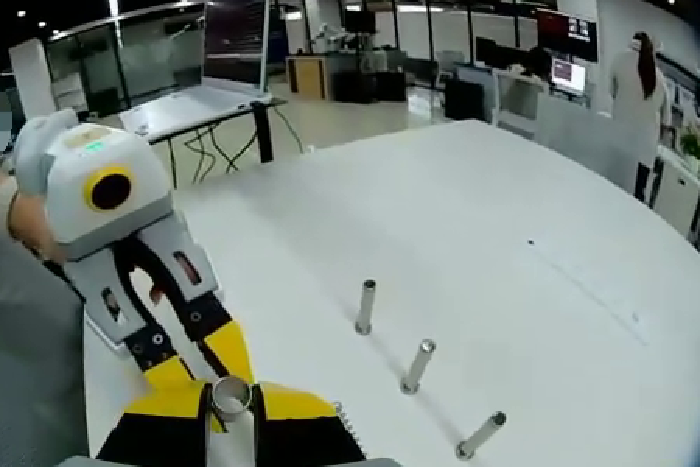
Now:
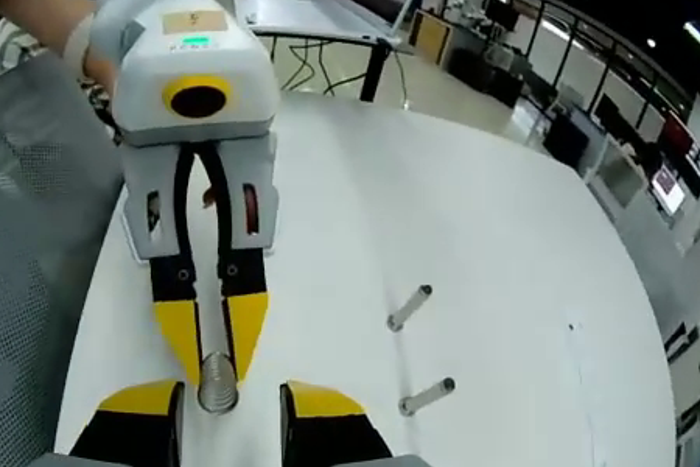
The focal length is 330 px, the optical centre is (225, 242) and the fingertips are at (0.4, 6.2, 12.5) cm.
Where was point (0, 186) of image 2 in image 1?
out of view
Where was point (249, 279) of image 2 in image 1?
[213, 316]
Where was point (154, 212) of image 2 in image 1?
[113, 306]
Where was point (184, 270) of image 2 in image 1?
[156, 334]
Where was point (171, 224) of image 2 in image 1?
[130, 307]
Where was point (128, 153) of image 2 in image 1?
[73, 267]
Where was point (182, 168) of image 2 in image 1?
[121, 265]
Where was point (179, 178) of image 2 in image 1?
[121, 272]
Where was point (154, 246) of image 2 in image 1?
[124, 329]
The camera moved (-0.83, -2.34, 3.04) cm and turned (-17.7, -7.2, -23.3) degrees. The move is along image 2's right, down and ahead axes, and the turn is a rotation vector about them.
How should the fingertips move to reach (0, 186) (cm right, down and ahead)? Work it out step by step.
In image 1: out of view, so can't triangulate
Estimated depth ≈ 22.2 cm
Right of the camera ≈ -18.4 cm
Down from the camera ≈ -4.6 cm
Offset = (right, down, depth) - fingertips = (-18.4, -4.6, 22.2) - (0.4, 6.2, 12.5) = (-18.8, -10.8, 9.7) cm
Between the fingers? no
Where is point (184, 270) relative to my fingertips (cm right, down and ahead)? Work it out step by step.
In image 1: (156, 334)
Lens distortion: too large to triangulate
Estimated depth ≈ 15.8 cm
Right of the camera = (x - centre x) * depth / focal length = (184 - 225) * 15.8 / 330 = -2.0 cm
Down from the camera = (y - centre y) * depth / focal length = (270 - 242) * 15.8 / 330 = 1.3 cm
Offset = (right, down, depth) - fingertips = (-2.0, 1.3, 15.8) - (0.4, 6.2, 12.5) = (-2.4, -4.9, 3.3) cm
Between the fingers? no
